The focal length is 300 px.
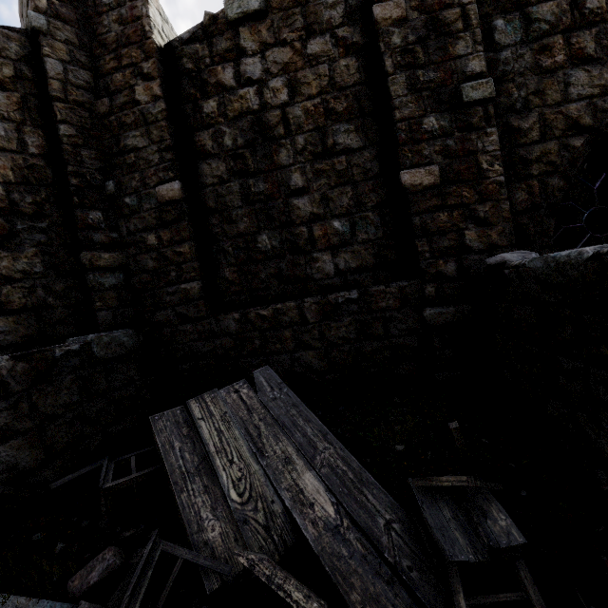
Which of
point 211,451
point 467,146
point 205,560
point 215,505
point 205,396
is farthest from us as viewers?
point 467,146

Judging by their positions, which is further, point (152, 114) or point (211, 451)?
point (152, 114)

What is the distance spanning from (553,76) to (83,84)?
720cm

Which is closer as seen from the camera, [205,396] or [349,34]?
[205,396]

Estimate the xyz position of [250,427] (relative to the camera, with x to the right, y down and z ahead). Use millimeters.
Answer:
(-557, 1277, 3156)

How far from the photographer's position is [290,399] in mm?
3443

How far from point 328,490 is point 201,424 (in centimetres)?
145

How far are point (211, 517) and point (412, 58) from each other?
19.4ft

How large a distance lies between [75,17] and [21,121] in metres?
2.04

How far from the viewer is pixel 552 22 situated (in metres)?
4.26

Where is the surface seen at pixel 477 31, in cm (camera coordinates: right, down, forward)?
(234, -367, 410)

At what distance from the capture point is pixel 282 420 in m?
3.20

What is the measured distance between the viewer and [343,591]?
2.04m

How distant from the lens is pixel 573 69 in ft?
13.9

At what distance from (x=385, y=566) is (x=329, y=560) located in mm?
396

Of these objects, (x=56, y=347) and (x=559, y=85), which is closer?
(x=56, y=347)

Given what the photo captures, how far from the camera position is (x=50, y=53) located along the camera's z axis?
4727mm

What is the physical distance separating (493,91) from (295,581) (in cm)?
561

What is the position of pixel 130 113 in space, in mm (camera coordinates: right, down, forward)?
(-2867, -3150, 5027)

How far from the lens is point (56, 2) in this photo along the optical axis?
190 inches

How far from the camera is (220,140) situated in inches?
201

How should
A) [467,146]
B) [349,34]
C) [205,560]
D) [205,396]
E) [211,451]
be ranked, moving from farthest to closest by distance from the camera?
[349,34] → [467,146] → [205,396] → [211,451] → [205,560]

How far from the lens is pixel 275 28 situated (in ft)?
15.9
